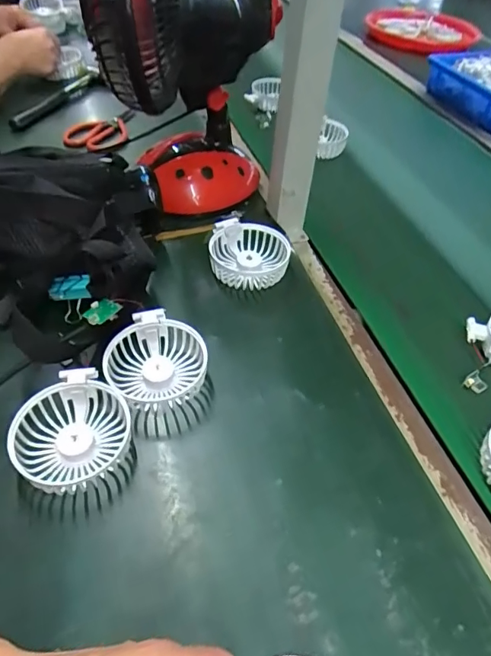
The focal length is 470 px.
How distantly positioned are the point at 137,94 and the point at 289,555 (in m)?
0.47

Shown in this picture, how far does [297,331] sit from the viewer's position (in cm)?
49.9

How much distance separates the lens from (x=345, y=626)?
315 mm

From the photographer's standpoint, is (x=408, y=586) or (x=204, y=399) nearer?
(x=408, y=586)

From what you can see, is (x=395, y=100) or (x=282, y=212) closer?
(x=282, y=212)

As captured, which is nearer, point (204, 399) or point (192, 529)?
point (192, 529)

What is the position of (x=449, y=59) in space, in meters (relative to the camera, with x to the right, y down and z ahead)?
(0.390, -0.513, 0.886)

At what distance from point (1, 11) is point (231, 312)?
2.297ft

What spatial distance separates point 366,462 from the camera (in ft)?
1.28

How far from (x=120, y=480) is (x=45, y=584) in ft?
0.28

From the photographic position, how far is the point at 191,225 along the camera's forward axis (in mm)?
585

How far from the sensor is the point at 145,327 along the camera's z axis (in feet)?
1.43

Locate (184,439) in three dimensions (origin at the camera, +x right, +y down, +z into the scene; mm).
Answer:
(-54, 98, 420)

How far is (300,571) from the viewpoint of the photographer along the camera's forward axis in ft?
1.10

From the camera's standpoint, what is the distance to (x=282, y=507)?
14.30 inches

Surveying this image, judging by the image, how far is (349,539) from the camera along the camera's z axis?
350mm

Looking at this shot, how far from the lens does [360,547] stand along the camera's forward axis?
0.35 metres

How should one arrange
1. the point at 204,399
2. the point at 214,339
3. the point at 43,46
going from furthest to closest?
the point at 43,46
the point at 214,339
the point at 204,399

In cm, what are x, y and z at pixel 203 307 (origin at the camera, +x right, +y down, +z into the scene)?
(-4.5, -2.2, 50.5)

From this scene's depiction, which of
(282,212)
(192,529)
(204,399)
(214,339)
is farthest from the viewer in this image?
(282,212)

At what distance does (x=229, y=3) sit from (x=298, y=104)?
0.13 metres

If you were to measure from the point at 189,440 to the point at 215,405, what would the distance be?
38mm

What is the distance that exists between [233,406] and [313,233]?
1.903ft
